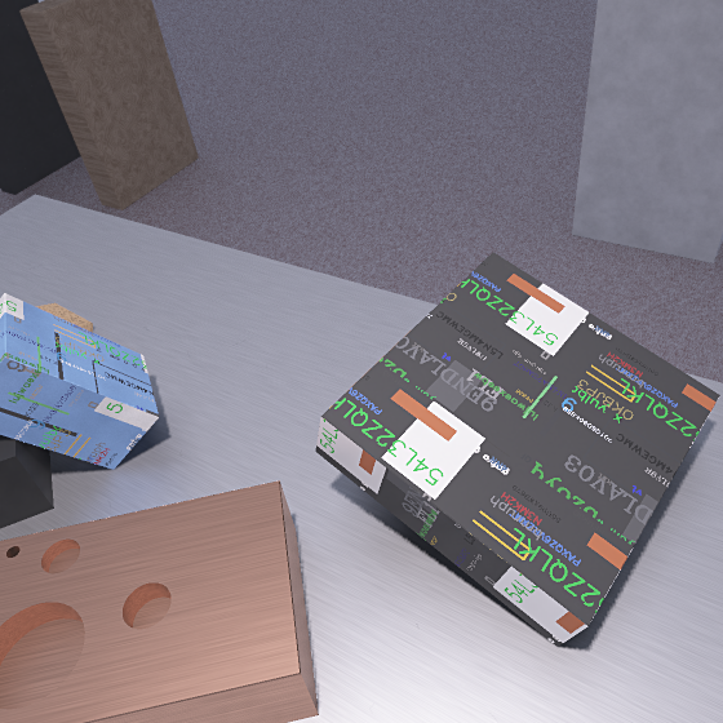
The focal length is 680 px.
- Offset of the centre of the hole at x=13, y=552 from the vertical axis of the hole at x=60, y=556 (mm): 26 mm
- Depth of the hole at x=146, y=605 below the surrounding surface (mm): 14 mm
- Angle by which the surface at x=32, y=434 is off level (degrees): 90°
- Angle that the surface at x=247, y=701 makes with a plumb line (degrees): 0°
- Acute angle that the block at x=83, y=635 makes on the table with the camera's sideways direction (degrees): 10°
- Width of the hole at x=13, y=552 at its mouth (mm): 7 mm
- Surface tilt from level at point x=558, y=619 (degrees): 90°
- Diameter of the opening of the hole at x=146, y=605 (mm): 22 mm
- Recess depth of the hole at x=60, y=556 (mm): 9 mm
